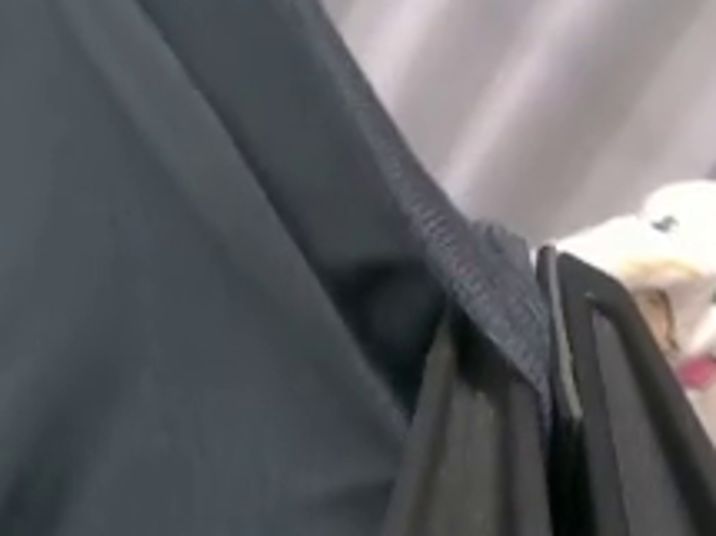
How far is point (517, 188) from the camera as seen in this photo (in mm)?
1328

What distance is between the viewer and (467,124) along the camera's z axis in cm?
135.9

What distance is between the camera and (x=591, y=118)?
1258mm

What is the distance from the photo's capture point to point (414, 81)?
54.87 inches

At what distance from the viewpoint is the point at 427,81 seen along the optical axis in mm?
1383
